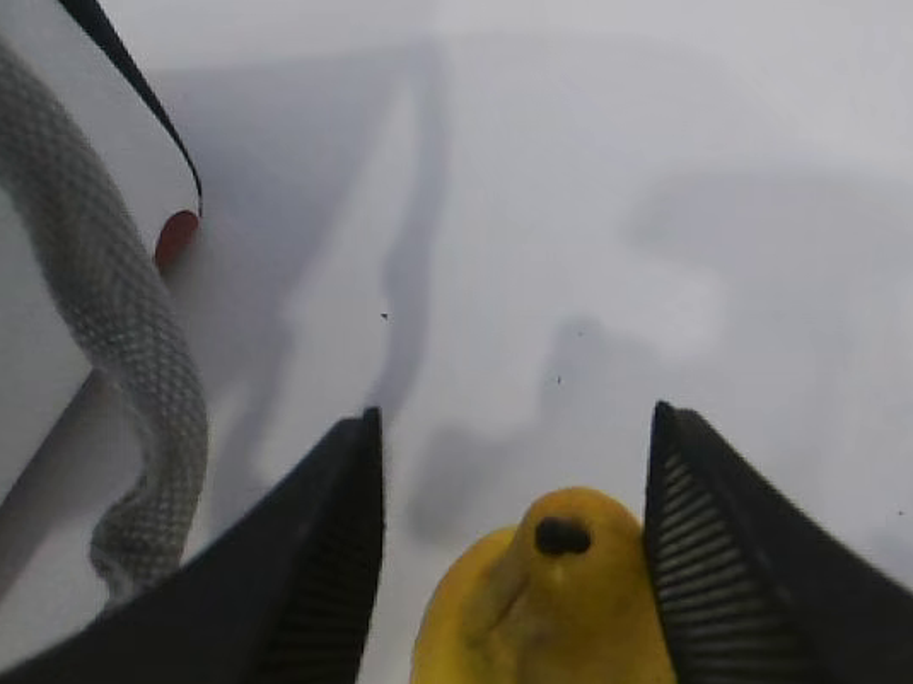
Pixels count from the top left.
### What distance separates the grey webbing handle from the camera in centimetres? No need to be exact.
13 cm.

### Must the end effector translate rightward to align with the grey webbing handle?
No.

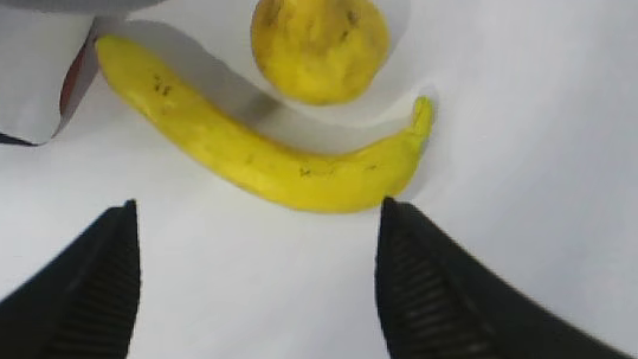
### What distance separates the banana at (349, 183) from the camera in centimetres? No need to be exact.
32 cm.

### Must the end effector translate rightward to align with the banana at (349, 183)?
Yes.

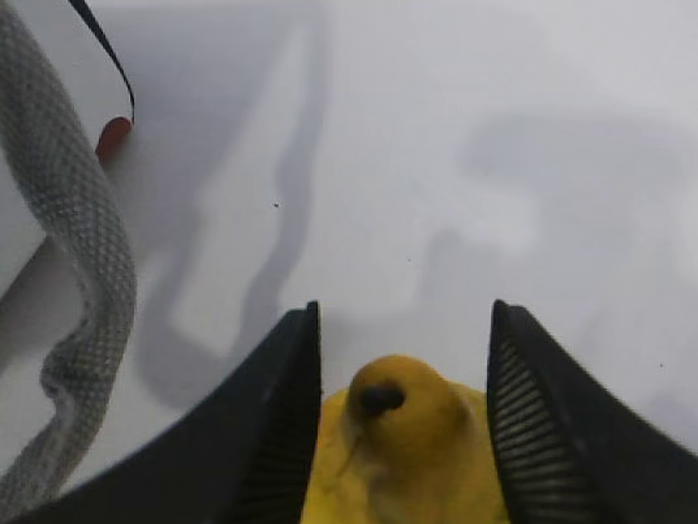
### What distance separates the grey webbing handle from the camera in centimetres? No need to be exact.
13 cm.

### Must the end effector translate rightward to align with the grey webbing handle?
No.

